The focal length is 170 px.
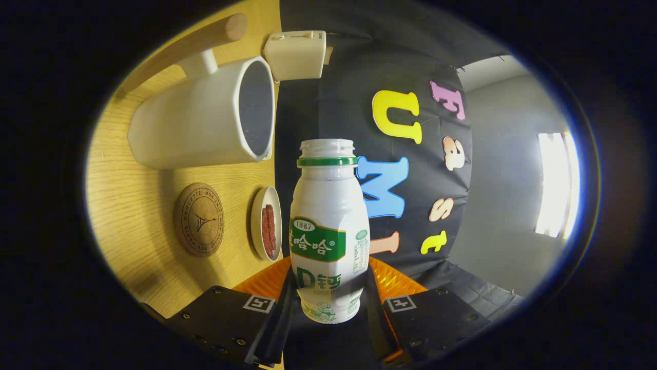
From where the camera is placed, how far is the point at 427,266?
102.7 centimetres

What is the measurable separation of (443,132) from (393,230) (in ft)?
2.745

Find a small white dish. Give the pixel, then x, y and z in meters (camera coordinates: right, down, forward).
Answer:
(267, 224), at (-0.156, 0.090, 0.372)

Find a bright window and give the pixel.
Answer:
[554,185]

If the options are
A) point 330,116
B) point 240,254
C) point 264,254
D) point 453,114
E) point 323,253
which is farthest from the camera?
point 453,114

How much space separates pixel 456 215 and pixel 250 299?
1434 mm

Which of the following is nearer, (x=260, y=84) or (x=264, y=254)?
(x=260, y=84)

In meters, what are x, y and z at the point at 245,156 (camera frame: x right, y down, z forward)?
(-0.052, -0.023, 0.088)

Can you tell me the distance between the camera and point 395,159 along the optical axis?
0.868 metres

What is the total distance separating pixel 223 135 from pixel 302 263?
0.099 metres

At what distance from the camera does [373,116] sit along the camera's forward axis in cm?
79.8

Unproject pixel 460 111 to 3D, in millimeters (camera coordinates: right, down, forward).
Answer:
(1031, -734, 904)

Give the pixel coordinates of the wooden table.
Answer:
(128,216)

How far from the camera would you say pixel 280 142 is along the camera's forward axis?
0.735m

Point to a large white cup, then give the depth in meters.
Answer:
(200, 124), 0.059 meters

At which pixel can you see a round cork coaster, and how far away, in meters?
[199,219], 0.145 meters

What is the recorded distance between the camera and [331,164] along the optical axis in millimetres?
93

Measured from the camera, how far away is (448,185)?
0.986m

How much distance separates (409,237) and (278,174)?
36.32 inches

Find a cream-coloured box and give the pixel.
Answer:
(296, 54)

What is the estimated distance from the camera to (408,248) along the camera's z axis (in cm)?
102.4

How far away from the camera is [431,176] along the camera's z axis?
939 mm

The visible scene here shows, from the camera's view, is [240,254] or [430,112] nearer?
[240,254]
